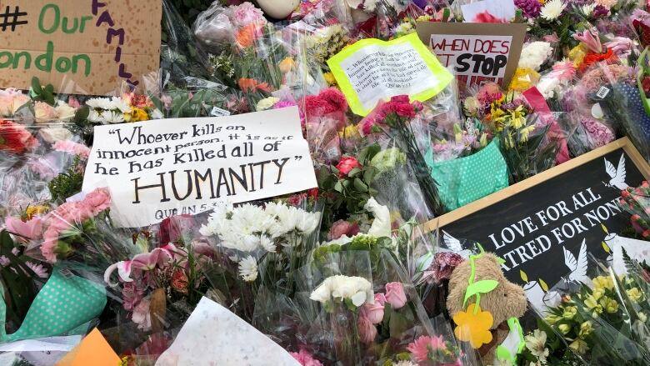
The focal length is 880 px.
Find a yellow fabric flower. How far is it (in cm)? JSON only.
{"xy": [473, 326], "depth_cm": 138.4}
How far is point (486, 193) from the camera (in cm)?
175.7
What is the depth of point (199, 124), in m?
1.787
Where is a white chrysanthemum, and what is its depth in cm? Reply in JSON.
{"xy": [344, 290], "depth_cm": 128.5}
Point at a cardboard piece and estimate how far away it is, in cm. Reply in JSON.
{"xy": [197, 163], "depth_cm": 168.2}
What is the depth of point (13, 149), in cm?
178.6
